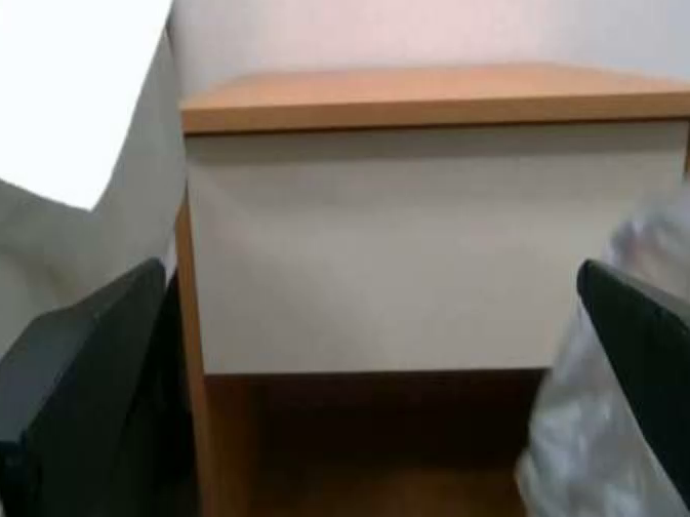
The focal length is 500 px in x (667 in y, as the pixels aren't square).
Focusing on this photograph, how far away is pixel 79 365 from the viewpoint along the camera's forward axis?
3.36 inches

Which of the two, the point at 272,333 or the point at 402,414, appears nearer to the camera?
the point at 272,333

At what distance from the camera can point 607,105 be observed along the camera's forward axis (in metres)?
0.335

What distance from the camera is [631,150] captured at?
36.0cm

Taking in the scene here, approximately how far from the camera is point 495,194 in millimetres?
369

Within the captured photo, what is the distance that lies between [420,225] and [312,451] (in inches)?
15.50

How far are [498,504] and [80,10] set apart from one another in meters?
0.617

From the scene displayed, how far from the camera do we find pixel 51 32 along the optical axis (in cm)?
10.2

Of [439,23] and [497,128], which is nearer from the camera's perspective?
[497,128]

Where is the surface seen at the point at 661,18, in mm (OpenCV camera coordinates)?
(398, -226, 642)

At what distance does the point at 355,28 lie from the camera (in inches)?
25.65

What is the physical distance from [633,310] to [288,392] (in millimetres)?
688

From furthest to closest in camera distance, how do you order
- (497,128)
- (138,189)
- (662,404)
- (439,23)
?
(439,23) > (497,128) > (138,189) > (662,404)

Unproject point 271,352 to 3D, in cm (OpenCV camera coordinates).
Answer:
(-6.1, 5.7, 40.4)

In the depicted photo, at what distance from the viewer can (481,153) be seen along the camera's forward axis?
36.1 cm

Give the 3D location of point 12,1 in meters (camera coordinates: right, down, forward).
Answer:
(-0.069, -0.040, 0.101)

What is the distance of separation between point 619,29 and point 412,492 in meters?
0.511

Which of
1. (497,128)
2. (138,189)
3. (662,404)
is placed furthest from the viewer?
(497,128)

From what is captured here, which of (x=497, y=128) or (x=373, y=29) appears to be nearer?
(x=497, y=128)

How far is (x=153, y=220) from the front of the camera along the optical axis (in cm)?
22.0

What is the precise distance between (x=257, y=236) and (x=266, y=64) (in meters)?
0.339

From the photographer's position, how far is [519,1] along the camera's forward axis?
641 millimetres

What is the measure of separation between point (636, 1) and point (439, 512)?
0.534 metres
